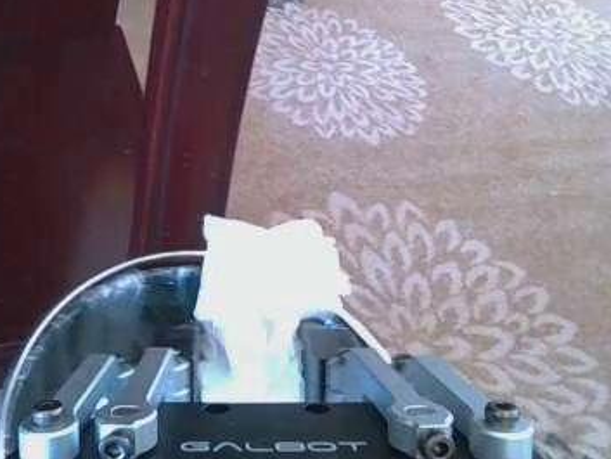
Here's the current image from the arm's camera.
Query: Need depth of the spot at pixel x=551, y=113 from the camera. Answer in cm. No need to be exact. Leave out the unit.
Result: 116
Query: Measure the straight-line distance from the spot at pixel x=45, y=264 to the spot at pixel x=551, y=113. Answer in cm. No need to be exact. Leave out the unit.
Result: 89
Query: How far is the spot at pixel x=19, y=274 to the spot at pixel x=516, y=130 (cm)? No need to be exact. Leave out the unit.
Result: 81
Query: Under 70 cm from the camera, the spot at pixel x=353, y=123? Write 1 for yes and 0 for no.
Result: 0
